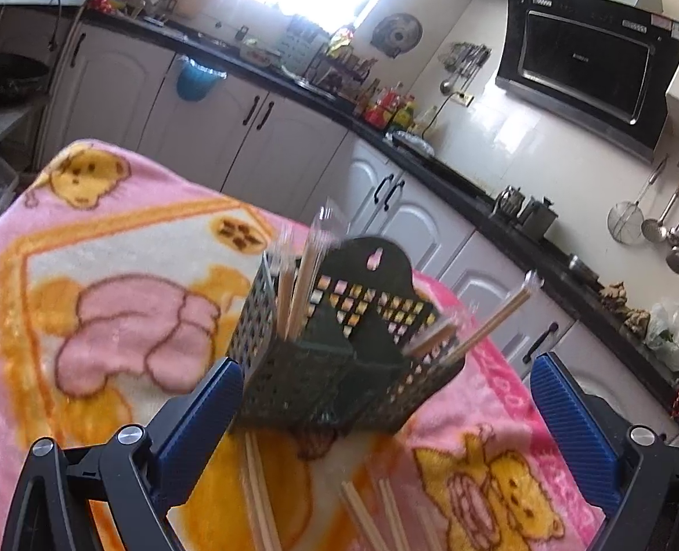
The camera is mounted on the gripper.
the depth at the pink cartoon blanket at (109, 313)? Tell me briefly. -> 0.269 m, roughly.
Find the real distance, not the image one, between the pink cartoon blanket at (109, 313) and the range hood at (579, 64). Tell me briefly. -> About 1.657 m.
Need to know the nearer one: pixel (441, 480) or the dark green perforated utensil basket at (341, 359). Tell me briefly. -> The dark green perforated utensil basket at (341, 359) is closer to the camera.
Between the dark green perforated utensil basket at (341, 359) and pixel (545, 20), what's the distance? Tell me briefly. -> My estimate is 1.669 m.
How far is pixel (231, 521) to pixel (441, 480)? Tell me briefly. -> roughly 0.210 m
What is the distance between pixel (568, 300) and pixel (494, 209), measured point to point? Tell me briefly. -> I get 0.692 m.
